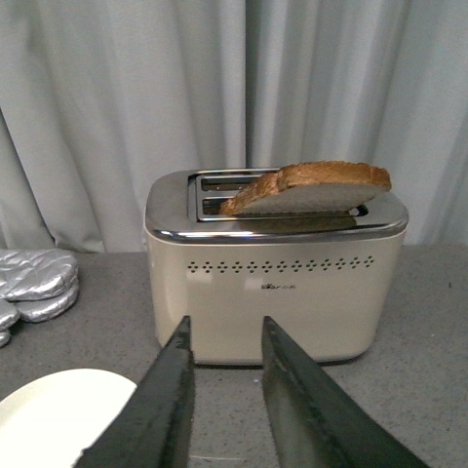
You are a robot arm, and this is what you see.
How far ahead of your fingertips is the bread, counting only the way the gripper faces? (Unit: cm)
17.5 cm

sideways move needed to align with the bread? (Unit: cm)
right by 8.9 cm

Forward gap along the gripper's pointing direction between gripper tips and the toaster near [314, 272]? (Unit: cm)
21.6 cm

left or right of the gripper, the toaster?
right

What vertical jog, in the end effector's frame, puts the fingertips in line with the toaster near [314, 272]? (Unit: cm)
down by 13.5 cm

